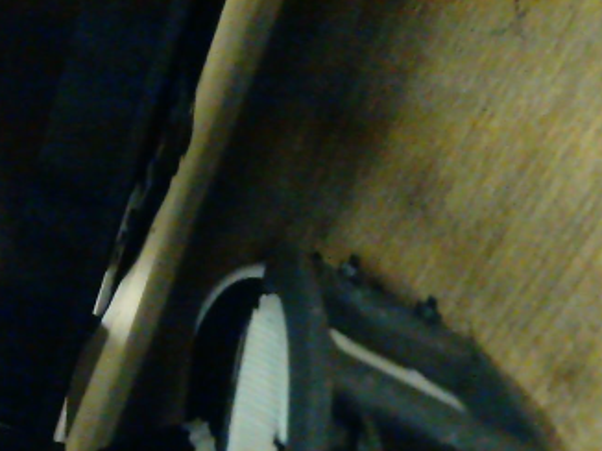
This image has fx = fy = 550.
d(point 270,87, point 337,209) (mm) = 113
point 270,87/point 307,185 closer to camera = point 307,185
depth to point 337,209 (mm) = 162
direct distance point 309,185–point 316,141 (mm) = 17
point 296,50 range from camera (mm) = 235
